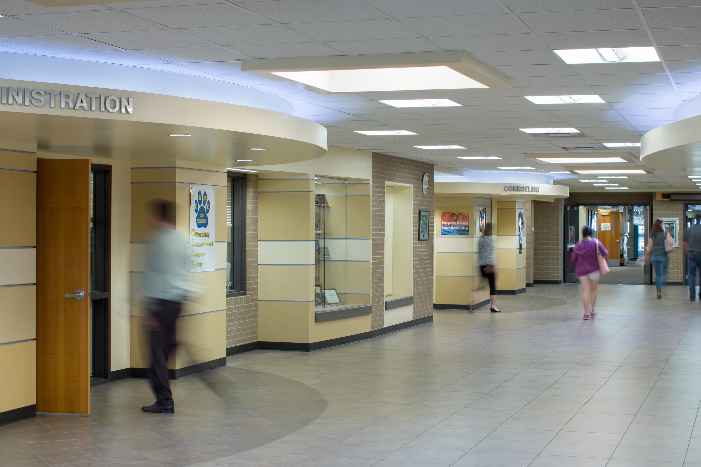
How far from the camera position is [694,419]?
18.6 feet

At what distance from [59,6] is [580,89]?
4.19 m

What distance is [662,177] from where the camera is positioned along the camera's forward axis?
1563 centimetres

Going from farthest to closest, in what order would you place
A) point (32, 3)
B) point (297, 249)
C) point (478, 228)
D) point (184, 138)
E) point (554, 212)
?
point (554, 212) > point (478, 228) > point (297, 249) > point (184, 138) > point (32, 3)

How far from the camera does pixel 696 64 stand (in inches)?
194

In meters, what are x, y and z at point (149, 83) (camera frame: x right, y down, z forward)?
(-1.60, -1.19, 5.42)

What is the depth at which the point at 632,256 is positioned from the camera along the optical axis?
112 ft

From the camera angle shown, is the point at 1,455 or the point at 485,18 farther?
the point at 1,455

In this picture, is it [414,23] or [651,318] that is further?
[651,318]

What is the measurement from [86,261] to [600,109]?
16.7 feet

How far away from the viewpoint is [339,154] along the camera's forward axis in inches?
392

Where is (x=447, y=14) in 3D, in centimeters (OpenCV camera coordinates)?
(55, -124, 385)

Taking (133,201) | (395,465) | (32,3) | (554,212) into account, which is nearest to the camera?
(32,3)

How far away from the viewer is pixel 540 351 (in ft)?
30.0

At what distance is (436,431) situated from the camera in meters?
5.37

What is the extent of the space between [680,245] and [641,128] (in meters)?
14.6

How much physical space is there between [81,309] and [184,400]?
51.3 inches

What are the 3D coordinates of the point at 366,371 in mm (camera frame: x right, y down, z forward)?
(182, 1599, 7887)

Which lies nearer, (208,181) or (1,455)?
(1,455)

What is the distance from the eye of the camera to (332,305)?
10.3 meters

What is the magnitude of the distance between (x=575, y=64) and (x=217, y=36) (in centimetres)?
256

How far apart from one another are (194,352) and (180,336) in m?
0.48

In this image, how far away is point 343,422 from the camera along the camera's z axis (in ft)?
18.6
